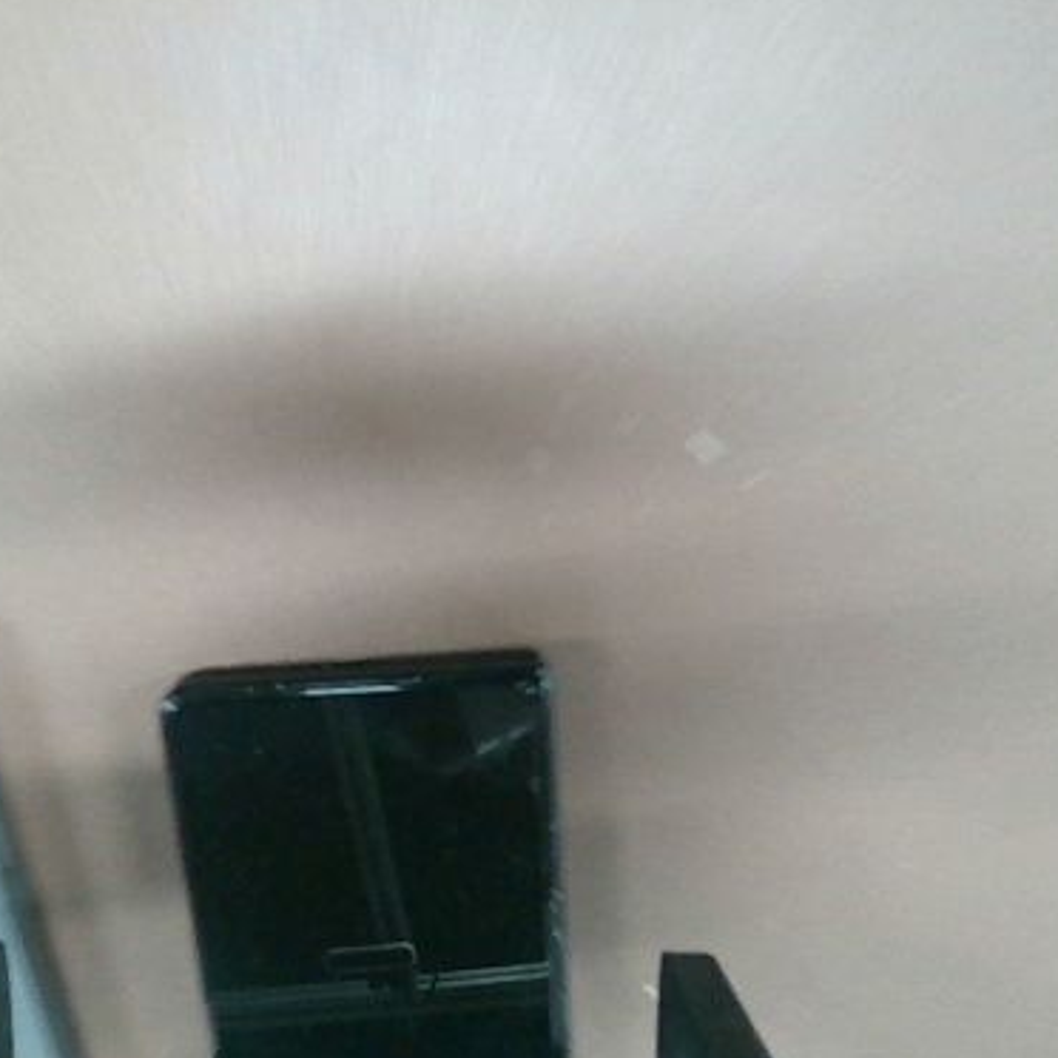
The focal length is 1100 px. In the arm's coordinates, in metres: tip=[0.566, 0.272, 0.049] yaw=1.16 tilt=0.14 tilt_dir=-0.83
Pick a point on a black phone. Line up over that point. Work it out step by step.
Black phone: pixel (365, 811)
Going straight down, the gripper lands at: (368, 865)
Error right in the picture ≈ 0.000 m
Error up in the picture ≈ 0.010 m
Picture right, in the arm's axes = (cos(yaw), sin(yaw)) = (cos(1.16), sin(1.16)) = (0.399, 0.917)
Picture up, in the arm's axes = (-sin(yaw), cos(yaw)) = (-0.917, 0.399)
Move = error right × picture right + error up × picture up = 0.000 × (0.399, 0.917) + 0.010 × (-0.917, 0.399) = (-0.009, 0.004) m
New position = tip + move = (0.566, 0.272) + (-0.009, 0.004) = (0.557, 0.276) m
Length of the move = √((-0.009)² + 0.004²) = 0.010 m
Lined up before the move (within 0.02 m)? 0.010 < 0.02, so yes
